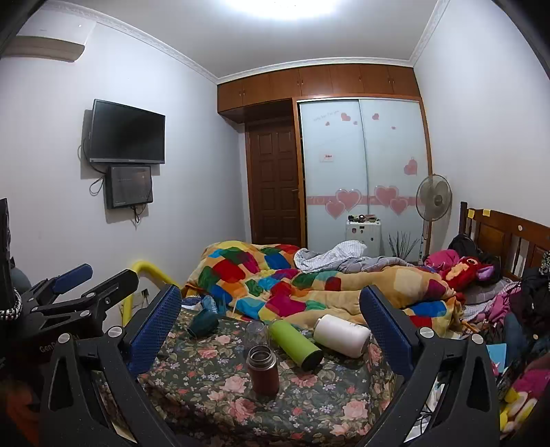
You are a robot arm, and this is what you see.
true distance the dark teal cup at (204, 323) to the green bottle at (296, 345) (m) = 0.286
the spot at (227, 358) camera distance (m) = 0.482
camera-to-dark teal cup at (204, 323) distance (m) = 0.571
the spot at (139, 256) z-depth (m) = 1.431
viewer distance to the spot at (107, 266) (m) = 1.141
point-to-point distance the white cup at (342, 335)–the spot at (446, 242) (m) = 1.926
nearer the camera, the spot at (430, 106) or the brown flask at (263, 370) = brown flask at (263, 370)
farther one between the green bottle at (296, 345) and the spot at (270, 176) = spot at (270, 176)
